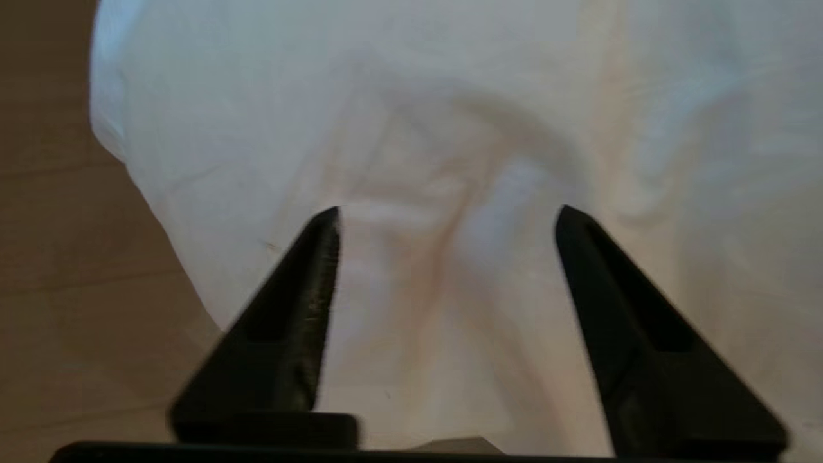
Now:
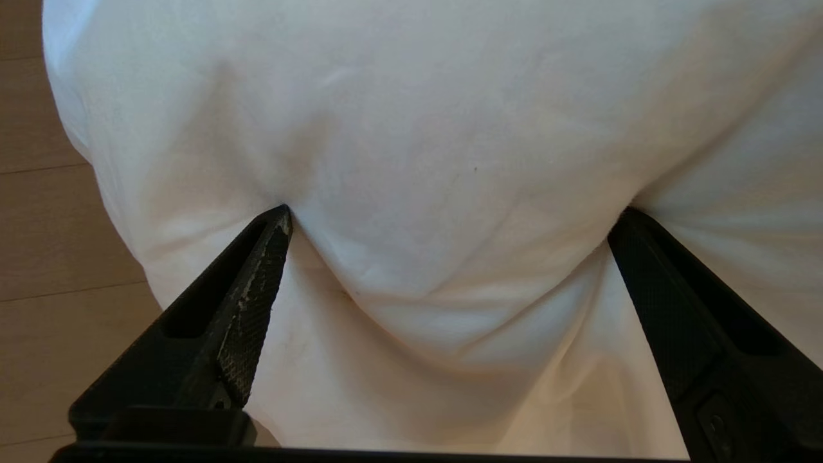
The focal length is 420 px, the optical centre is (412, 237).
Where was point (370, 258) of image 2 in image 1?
[327, 194]
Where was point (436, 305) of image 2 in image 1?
[374, 229]
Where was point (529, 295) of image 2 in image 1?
[436, 219]
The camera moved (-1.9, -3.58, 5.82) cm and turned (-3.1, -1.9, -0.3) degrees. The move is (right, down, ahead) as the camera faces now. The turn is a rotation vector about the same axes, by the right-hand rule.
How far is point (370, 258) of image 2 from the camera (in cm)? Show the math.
Same point in image 1: (327, 194)
Lens distortion: small
Corrected for the turn = (327, 194) rotated by (3.1, 1.9, 0.3) degrees = (341, 171)
Shift in y = 171 − 258 = -87 px
Pixels from centre = 171 − 237 = -66 px
Depth = (focal length × move down − pixels from centre × move ahead) ÷ shift = (420 × (-3.58) − (-66) × 5.82) ÷ (-87) = (-1503.6 − (-384.12)) ÷ (-87) = -1119.48 ÷ (-87) = 12.9 cm
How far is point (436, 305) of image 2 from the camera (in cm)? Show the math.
Same point in image 1: (374, 229)
Lens distortion: small
Corrected for the turn = (374, 229) rotated by (3.1, 1.9, 0.3) degrees = (388, 206)
Shift in y = 206 − 305 = -99 px
Pixels from centre = 206 − 237 = -31 px
Depth = (focal length × move down − pixels from centre × move ahead) ÷ shift = (420 × (-3.58) − (-31) × 5.82) ÷ (-99) = (-1503.6 − (-180.42)) ÷ (-99) = -1323.18 ÷ (-99) = 13.4 cm
